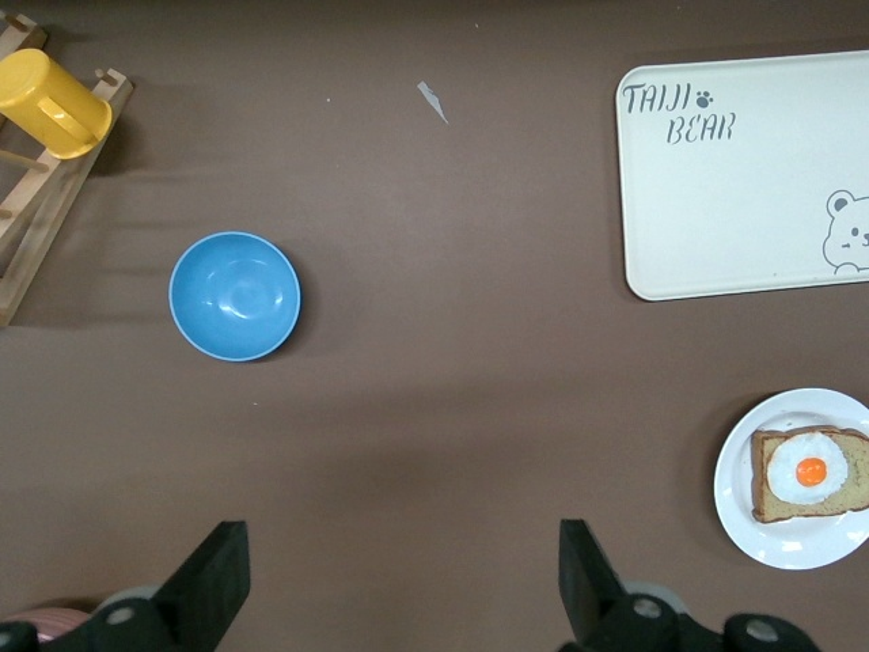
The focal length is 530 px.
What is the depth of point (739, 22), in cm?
59.5
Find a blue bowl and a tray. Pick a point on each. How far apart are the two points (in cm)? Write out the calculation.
Blue bowl: pixel (234, 284), depth ≈ 57.5 cm
Tray: pixel (743, 152), depth ≈ 60.6 cm
Gap across the image ≈ 59.8 cm
Depth gap = 60.6 − 57.5 = 3.1 cm
Total distance = √(gap across the image² + depth gap²) = √(59.8² + 3.1²) = 59.9 cm
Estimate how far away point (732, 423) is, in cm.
63.4
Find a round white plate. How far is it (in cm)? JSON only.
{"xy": [794, 544], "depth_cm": 63.1}
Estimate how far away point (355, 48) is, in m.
0.575
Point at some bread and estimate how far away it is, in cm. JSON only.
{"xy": [828, 505], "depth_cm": 61.1}
